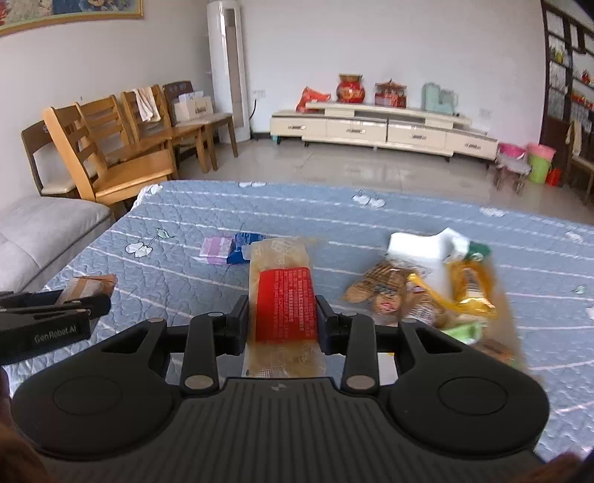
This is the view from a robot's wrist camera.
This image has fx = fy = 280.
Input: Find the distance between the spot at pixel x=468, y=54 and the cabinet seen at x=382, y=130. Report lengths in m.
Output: 1.19 metres.
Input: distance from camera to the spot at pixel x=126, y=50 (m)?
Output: 1.47 metres.
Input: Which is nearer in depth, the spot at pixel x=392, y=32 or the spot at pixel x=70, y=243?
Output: The spot at pixel x=70, y=243.
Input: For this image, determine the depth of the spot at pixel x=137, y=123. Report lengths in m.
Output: 1.70 metres.
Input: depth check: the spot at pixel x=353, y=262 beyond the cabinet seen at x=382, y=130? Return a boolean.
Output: False
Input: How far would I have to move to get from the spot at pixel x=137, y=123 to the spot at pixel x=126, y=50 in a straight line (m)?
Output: 0.63 metres.
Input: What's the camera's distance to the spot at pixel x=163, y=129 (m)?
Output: 1.91 metres.
